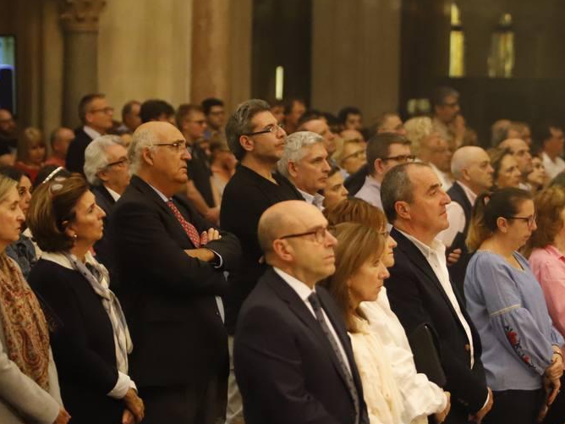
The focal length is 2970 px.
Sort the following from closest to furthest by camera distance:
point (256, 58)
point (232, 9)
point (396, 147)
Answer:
point (396, 147) < point (232, 9) < point (256, 58)

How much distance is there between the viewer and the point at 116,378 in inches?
365

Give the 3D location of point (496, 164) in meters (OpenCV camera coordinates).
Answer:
(1.11, -0.25, 15.44)

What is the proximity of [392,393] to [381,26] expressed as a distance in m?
26.6

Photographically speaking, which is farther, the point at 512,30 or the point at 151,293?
the point at 512,30

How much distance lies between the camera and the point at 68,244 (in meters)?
9.32

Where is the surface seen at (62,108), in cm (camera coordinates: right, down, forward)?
(-198, -93, 2674)

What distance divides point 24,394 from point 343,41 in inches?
1037

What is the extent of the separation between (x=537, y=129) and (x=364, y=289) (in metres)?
26.0

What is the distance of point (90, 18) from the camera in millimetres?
25911

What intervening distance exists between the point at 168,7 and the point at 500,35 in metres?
12.7

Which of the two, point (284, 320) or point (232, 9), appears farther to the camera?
point (232, 9)

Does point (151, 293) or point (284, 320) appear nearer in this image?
point (284, 320)

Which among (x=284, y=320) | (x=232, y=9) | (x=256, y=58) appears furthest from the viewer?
(x=256, y=58)

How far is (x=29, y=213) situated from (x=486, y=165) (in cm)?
524

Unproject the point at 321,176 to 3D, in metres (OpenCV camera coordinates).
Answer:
(0.15, -0.14, 11.39)

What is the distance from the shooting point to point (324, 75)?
34980 millimetres

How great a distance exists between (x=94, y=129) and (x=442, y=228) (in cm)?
891

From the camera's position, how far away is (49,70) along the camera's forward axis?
27.1 m

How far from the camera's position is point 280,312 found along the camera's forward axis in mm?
7918

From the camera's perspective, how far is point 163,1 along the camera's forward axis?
88.6 feet

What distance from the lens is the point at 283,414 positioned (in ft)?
25.5

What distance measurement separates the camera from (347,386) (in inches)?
318
